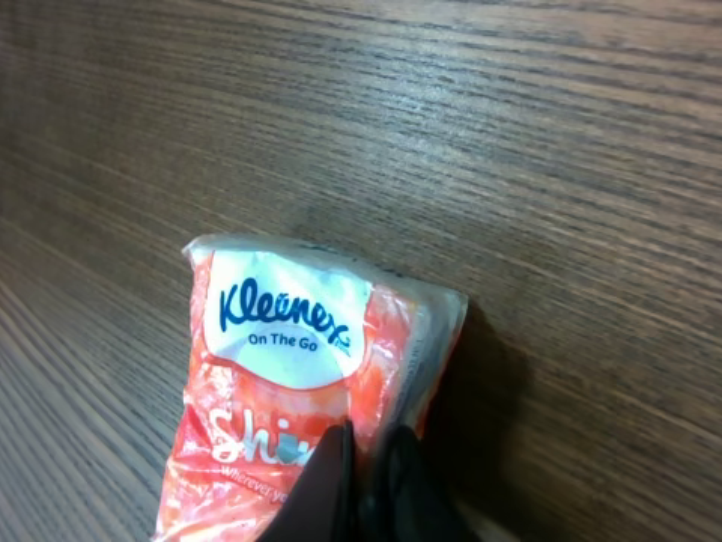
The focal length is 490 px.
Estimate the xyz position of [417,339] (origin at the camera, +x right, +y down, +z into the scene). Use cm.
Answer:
(1.0, 1.2, 8.3)

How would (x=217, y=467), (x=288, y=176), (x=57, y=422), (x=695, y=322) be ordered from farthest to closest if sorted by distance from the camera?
(x=57, y=422) → (x=288, y=176) → (x=217, y=467) → (x=695, y=322)

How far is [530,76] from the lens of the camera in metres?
0.09

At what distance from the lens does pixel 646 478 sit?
0.08m

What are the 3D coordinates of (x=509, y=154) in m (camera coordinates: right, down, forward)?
(0.029, -0.023, 0.094)

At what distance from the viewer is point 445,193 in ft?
0.33

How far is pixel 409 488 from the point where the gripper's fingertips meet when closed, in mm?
28

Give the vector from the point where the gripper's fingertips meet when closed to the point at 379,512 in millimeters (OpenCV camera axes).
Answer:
(1, 5, -14)

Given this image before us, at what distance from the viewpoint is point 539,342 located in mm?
91

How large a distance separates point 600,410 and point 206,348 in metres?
0.07

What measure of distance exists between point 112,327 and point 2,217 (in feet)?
0.28

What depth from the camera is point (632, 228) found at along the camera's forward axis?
0.271 feet

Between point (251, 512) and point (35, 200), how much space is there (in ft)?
0.52

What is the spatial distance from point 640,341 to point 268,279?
0.07 meters

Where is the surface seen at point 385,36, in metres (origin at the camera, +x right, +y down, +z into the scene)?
(0.006, -0.052, 0.108)

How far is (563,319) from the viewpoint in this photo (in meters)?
0.09

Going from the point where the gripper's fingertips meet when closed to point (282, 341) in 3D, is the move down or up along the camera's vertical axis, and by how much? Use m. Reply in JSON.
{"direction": "up", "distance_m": 0.022}

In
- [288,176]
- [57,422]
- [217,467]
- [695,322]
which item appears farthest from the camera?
[57,422]

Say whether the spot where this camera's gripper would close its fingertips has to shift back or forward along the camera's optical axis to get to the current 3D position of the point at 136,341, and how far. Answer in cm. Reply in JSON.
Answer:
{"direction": "forward", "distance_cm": 6.0}

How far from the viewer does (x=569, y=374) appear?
88 mm

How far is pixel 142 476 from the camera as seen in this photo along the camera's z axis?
154mm

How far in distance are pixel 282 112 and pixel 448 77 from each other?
0.147 feet

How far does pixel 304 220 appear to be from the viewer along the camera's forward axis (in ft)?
0.39

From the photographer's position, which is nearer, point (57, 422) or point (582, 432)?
point (582, 432)

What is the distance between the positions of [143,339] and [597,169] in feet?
0.44

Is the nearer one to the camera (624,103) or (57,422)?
(624,103)
